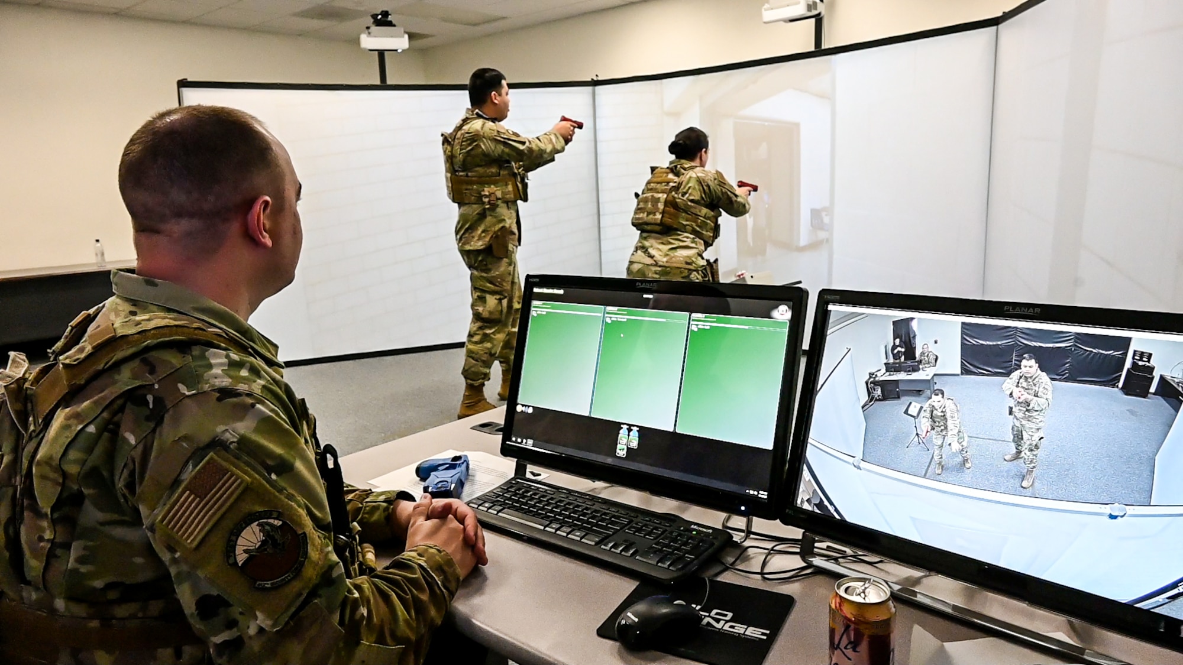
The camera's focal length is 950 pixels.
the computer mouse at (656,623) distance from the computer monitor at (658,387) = 0.49 m
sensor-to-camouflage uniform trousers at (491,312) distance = 4.72 m
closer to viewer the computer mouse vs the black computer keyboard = the computer mouse
